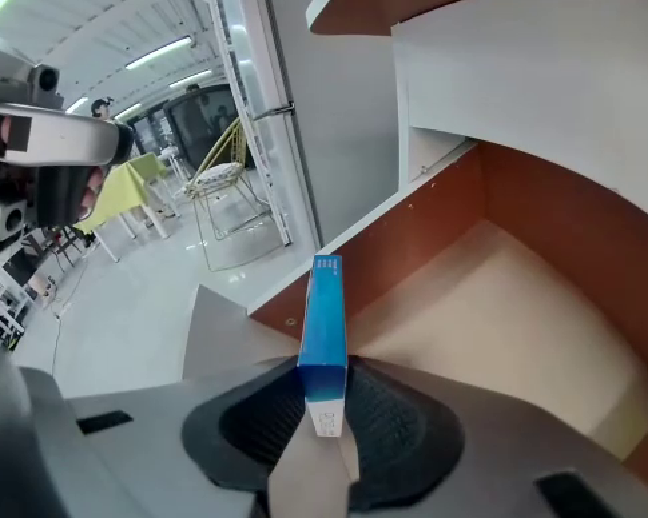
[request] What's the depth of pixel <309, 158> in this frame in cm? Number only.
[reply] 45.8
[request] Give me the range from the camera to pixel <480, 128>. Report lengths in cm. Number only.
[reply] 7.7
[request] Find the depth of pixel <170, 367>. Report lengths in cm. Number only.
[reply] 81.3
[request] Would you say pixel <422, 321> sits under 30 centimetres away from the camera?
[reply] yes
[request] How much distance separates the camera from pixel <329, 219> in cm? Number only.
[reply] 58.2
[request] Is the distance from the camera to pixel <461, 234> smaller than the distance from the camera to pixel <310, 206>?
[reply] yes
